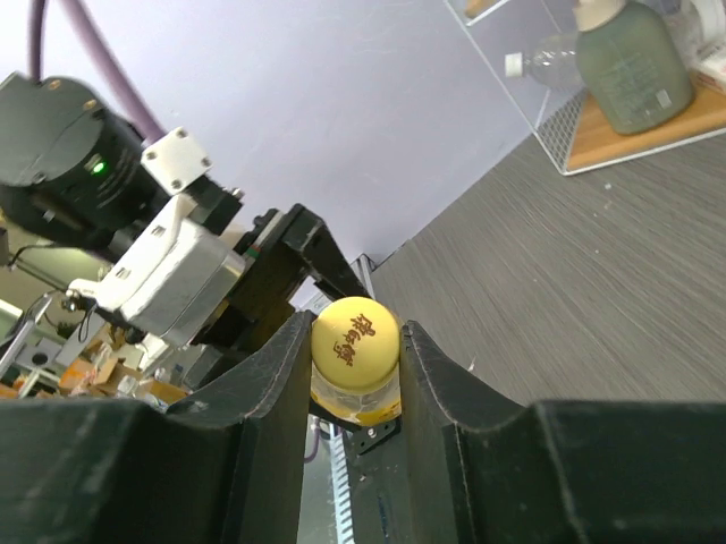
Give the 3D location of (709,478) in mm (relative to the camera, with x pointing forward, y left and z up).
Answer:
(30, -24, -14)

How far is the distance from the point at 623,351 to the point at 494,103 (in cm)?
49.4

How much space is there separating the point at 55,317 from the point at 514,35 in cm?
87.8

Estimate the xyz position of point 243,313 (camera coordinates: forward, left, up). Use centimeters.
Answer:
(22.5, 6.1, -2.1)

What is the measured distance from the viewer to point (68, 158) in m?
0.184

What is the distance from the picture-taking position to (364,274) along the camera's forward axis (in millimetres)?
816

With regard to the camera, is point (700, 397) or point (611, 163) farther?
point (611, 163)

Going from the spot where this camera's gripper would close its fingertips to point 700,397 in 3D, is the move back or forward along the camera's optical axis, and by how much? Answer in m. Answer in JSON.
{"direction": "forward", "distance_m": 0.182}

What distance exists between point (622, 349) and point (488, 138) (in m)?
0.481

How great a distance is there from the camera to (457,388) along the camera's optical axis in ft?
0.278

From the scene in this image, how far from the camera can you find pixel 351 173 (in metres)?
0.778

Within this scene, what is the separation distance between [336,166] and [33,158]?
23.85 inches

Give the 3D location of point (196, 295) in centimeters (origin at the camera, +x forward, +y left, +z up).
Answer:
(16.1, 6.1, -0.9)

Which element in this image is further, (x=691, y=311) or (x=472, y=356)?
(x=472, y=356)

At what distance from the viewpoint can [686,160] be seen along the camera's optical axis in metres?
0.465

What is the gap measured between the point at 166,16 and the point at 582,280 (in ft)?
2.133

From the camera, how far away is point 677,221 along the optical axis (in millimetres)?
431

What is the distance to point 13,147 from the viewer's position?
18.6 centimetres

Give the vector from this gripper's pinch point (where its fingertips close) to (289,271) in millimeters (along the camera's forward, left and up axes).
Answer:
(90, 38, 18)

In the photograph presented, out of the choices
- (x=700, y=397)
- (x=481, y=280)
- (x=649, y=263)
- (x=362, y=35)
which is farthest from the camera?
(x=362, y=35)

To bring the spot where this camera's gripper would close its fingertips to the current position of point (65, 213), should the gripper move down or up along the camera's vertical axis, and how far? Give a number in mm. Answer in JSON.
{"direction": "up", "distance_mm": 44}

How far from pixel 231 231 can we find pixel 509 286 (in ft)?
1.355

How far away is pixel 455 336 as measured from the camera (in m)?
0.557

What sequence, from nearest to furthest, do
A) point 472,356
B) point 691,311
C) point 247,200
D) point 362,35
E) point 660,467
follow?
point 660,467 → point 691,311 → point 472,356 → point 362,35 → point 247,200

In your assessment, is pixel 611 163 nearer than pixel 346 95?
Yes

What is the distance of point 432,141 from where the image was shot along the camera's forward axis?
76.3 centimetres

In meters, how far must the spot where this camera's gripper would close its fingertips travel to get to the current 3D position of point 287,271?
0.098
